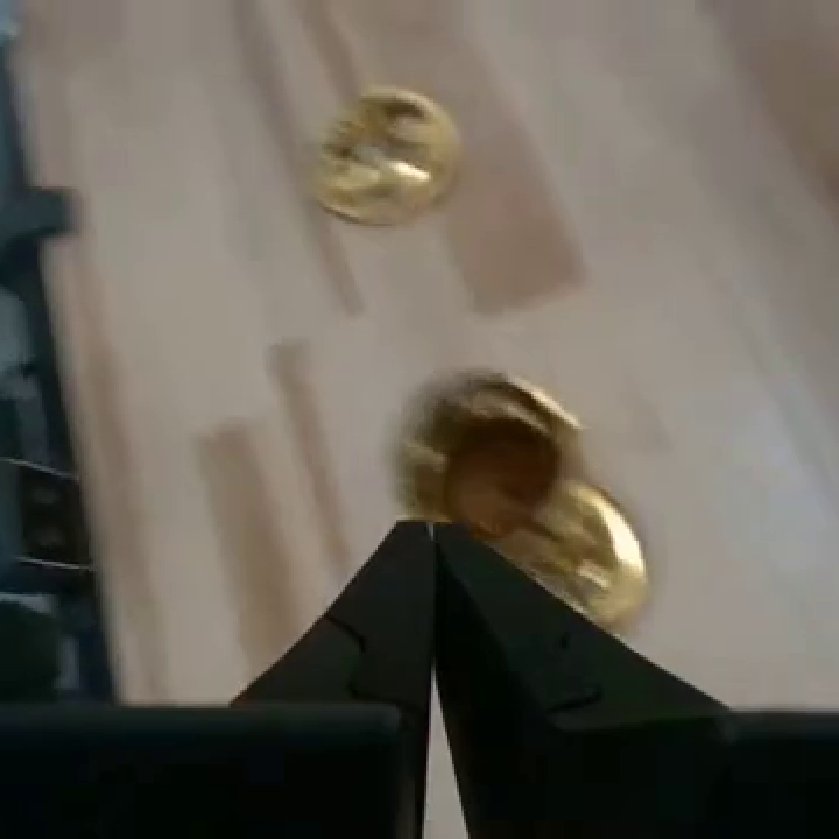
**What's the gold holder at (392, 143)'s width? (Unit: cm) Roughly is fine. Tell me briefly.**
The gold holder at (392, 143): about 6cm.

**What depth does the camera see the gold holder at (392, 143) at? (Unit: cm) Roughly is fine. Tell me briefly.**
The camera is 34cm from the gold holder at (392, 143).

